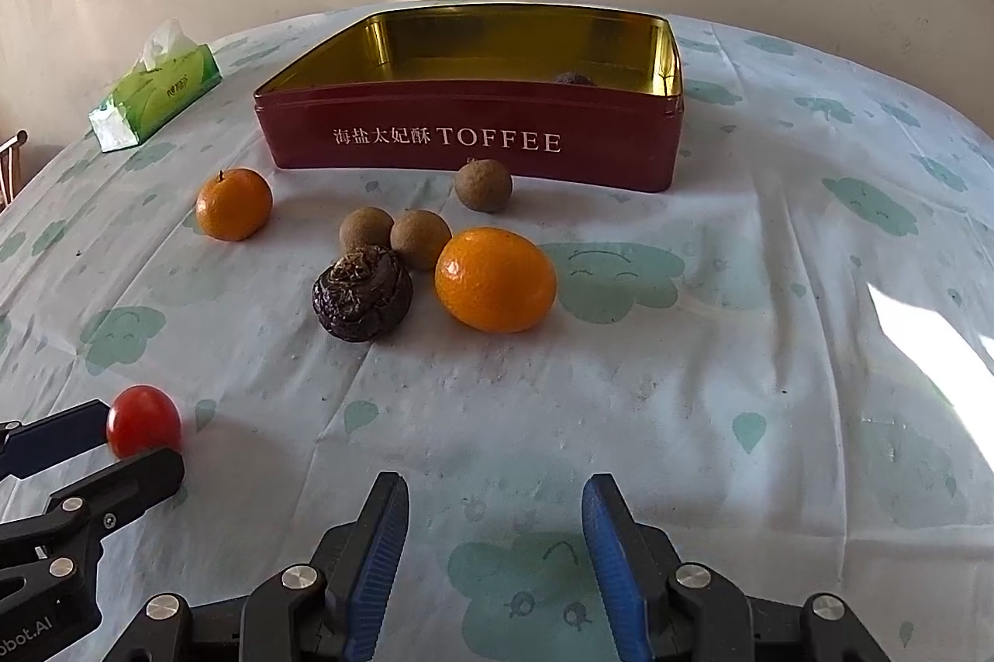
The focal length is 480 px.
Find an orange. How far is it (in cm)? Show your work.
Pixel: (495, 280)
Edge pixels: (440, 253), (549, 308)
Apparent span = √((549 − 440)² + (308 − 253)²) = 122 px
True span ≈ 4.0 cm
Distance = focal length × true span ÷ apparent span = 480 × 4.0 ÷ 122 = 15.7 cm
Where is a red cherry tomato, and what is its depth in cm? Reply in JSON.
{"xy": [141, 419], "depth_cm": 13.0}
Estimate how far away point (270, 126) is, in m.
0.229
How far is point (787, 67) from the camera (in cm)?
33.3
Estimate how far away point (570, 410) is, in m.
0.148
